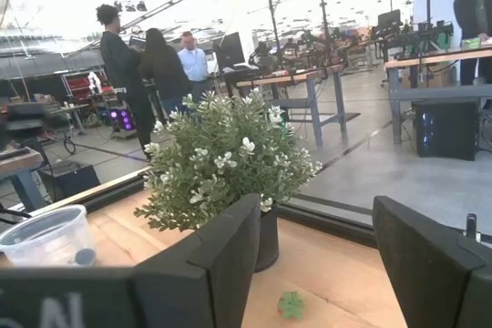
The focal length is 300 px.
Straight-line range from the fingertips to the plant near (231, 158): 19.8 cm.
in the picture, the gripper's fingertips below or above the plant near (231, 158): Below.
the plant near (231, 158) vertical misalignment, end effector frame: Down by 4.3 cm.
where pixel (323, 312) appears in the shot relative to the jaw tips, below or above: Below.
